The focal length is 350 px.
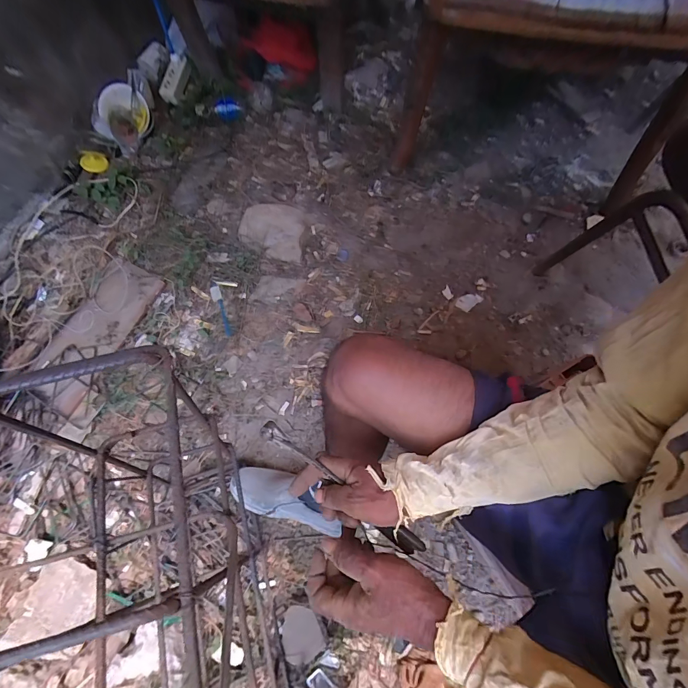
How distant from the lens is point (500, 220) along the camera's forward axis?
3.144 feet

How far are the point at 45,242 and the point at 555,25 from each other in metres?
1.381

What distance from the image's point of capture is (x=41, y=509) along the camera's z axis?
791mm

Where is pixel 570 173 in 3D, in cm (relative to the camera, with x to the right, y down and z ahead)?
(68.2, -51.4, 104.5)

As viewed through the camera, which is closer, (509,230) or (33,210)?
(509,230)

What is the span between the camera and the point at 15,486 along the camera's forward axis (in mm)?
800

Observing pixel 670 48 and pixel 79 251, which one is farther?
pixel 79 251

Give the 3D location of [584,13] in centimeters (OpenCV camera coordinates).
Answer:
(46.9, -64.4, 67.4)

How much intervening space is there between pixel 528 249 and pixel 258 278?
2.427ft

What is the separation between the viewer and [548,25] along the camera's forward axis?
2.123 feet

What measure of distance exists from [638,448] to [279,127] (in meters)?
1.212

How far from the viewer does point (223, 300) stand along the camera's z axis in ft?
3.083

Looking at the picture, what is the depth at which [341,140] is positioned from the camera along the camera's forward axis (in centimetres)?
107.8

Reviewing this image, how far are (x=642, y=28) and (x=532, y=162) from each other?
0.420m

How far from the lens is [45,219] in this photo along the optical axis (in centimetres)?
106.1

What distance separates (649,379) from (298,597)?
0.716 metres

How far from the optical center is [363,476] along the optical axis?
36.8 cm

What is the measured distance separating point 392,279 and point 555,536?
0.689 m

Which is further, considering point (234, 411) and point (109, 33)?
point (109, 33)

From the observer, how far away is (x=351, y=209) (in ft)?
3.235

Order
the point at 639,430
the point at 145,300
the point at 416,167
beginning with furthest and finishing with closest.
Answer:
the point at 416,167
the point at 145,300
the point at 639,430

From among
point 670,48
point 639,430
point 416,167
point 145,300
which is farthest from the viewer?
point 416,167

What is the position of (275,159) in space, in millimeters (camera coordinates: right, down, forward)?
(-213, -570, 1072)
